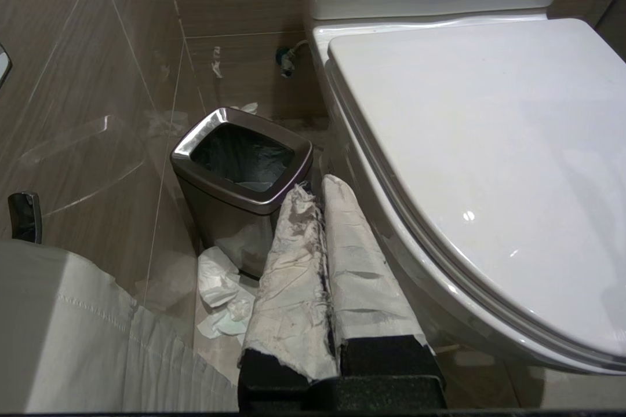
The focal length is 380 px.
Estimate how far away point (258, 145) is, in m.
0.695
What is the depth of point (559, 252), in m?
0.352
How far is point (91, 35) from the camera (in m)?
0.391
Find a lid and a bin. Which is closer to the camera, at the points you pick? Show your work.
Lid: at (498, 112), depth ≈ 44.9 cm
Bin: at (240, 158), depth ≈ 72.9 cm
Depths: 44.9 < 72.9
Closer to the camera: lid
